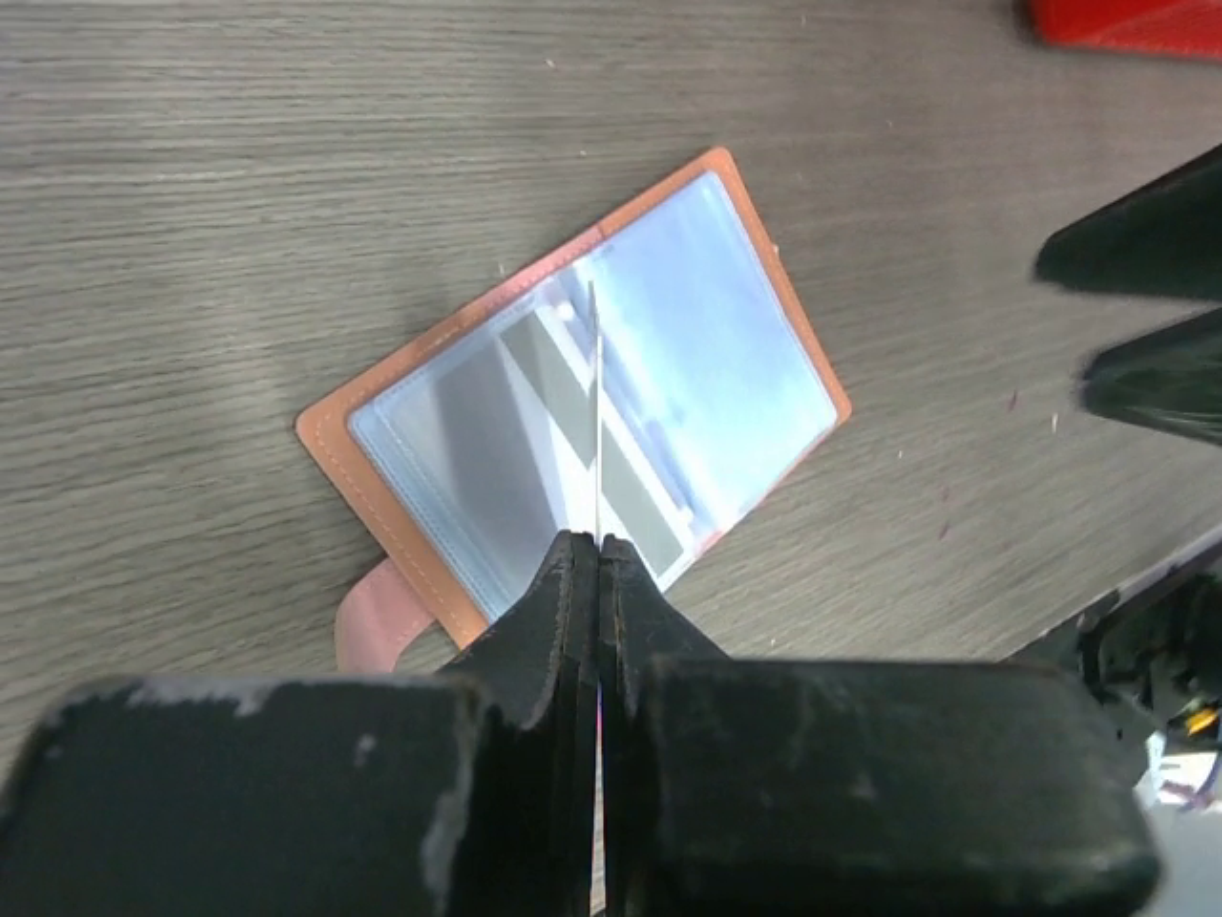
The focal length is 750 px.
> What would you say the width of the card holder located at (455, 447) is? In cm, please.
9.9 centimeters.
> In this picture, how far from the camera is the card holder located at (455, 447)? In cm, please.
19.0 centimeters.
